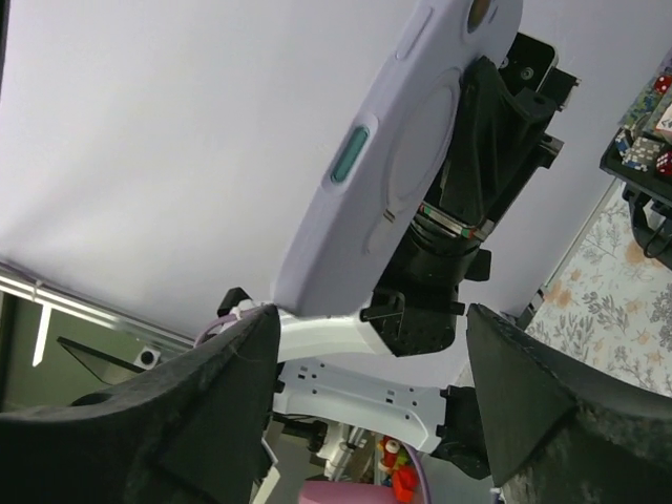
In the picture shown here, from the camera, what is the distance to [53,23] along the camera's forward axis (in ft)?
2.357

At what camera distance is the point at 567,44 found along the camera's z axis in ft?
2.096

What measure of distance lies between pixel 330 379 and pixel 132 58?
57.4 cm

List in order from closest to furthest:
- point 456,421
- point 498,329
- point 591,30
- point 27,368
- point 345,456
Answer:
point 498,329, point 456,421, point 591,30, point 345,456, point 27,368

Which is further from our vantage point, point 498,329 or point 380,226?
point 380,226

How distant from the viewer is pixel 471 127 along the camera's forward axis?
0.588 ft

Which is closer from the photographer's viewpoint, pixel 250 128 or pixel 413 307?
pixel 413 307

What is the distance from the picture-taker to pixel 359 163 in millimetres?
134

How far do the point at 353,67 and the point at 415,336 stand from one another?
476mm

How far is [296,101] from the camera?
0.717 metres

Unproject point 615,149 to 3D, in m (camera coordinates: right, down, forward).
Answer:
(0.362, -0.133, 0.557)

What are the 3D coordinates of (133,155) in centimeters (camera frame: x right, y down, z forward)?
(-33.4, -16.0, 78.4)

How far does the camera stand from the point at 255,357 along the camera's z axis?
120mm

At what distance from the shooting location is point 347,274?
16.1 cm

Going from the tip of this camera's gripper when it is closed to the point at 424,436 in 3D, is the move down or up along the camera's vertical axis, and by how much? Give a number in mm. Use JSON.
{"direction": "down", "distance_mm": 188}

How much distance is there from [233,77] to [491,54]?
61.3 centimetres

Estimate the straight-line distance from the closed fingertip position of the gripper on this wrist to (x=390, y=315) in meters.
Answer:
0.215

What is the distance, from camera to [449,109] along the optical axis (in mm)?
171

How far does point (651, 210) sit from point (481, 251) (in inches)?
11.82

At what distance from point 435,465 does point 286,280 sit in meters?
0.818

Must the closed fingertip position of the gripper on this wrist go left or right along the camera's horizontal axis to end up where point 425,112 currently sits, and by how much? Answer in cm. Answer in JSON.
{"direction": "right", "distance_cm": 1.9}

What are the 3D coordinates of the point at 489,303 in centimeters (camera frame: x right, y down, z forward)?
(28.3, 9.6, 81.3)

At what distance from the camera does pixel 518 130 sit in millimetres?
232

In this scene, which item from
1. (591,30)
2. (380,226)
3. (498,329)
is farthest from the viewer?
(591,30)

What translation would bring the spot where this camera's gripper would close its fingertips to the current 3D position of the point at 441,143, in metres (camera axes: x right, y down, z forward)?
(0.031, -0.065, 0.035)

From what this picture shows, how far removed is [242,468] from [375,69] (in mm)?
668
